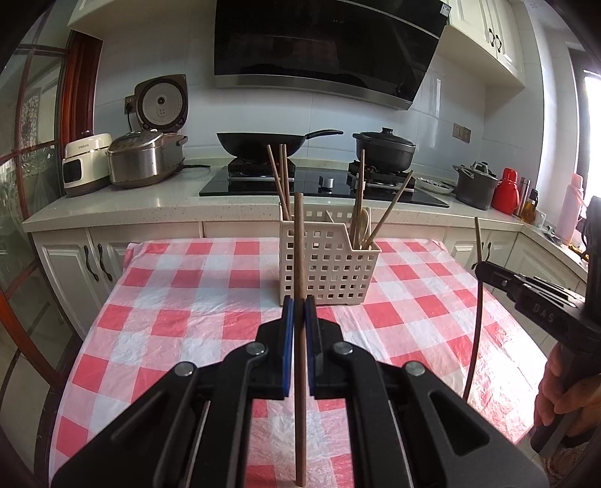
The checked table at x=180, y=300 further away than the black pot at x=383, y=148? Write 1 for yes and 0 for no.
=> 0
Distance to the rice cooker at x=145, y=161 exceeds distance to the white perforated utensil basket at x=327, y=262 by how much?
=> About 265 millimeters
which one is more distant the brown chopstick at x=299, y=244 or the spot at x=265, y=294
=> The spot at x=265, y=294
What's the spatial distance between the white perforated utensil basket at x=327, y=262 and the black wok at x=259, y=142?
=> About 471 millimeters
